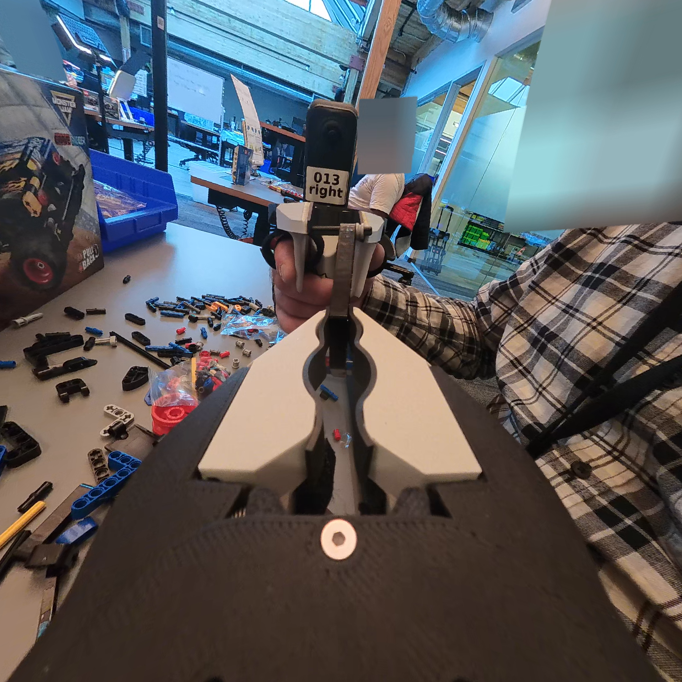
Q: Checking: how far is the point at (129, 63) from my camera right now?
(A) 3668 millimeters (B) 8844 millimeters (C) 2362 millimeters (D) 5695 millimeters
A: C
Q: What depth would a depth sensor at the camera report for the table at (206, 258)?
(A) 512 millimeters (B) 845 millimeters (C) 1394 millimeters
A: A
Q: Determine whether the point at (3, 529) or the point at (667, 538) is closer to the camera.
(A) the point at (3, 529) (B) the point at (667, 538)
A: A
